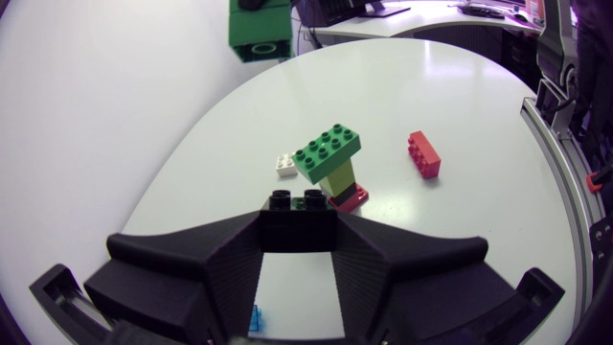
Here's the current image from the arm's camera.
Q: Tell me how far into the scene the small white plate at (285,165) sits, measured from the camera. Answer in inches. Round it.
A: around 13 in
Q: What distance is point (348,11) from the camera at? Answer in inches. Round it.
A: around 41 in
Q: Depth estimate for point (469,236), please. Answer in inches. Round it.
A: around 7 in
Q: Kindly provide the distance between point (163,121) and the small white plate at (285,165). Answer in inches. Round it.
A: around 18 in
